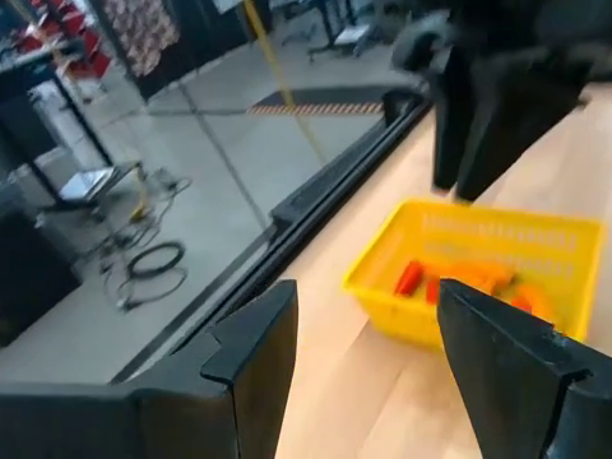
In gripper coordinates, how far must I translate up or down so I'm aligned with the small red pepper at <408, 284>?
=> down 3.9 inches
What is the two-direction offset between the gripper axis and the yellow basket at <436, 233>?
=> right 3.1 inches, then down 2.5 inches
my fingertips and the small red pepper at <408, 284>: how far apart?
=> ~9.2 inches
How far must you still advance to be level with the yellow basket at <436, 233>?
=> ~9.2 inches
